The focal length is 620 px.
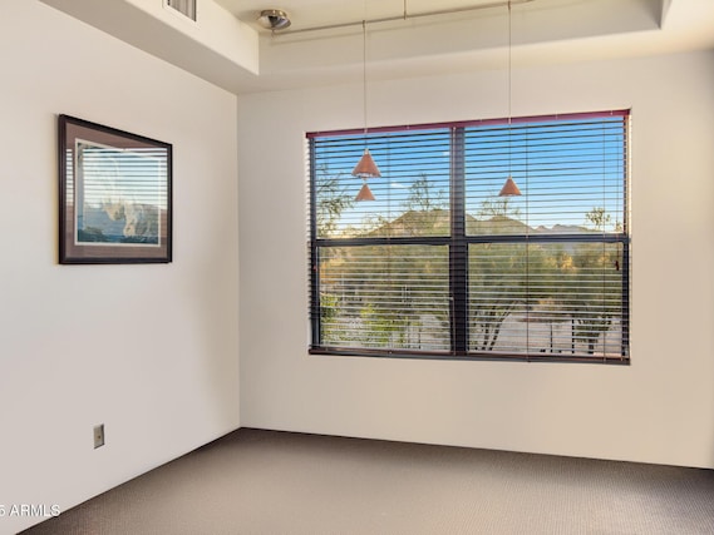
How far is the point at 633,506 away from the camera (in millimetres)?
3155

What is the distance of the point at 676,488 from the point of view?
338 centimetres

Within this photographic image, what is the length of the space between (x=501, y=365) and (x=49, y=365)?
2641mm

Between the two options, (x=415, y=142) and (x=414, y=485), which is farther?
(x=415, y=142)

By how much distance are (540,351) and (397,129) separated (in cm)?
179

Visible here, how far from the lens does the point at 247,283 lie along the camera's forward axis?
4626 millimetres

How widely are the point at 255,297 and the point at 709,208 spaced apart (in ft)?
10.1

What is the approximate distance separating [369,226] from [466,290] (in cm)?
82

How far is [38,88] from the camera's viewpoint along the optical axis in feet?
9.91

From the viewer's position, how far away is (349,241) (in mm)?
4436

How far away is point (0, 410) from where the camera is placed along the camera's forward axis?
2828 millimetres

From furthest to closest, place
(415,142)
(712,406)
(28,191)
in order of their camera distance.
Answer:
(415,142) > (712,406) > (28,191)

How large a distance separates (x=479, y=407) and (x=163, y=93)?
2857 mm

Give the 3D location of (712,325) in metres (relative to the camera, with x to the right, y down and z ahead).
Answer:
(2.11, 0.34, 3.63)

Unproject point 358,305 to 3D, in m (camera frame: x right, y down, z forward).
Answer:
(0.01, 0.27, 4.43)

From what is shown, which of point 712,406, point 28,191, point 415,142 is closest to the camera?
point 28,191

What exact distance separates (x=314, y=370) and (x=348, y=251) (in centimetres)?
89

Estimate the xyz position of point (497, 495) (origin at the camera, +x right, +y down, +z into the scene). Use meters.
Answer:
(0.76, 1.23, 3.33)

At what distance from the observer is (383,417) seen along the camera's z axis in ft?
14.1

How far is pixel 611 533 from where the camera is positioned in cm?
286

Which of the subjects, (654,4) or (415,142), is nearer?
(654,4)

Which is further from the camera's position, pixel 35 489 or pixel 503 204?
pixel 503 204

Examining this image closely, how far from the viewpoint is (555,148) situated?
3.99 meters
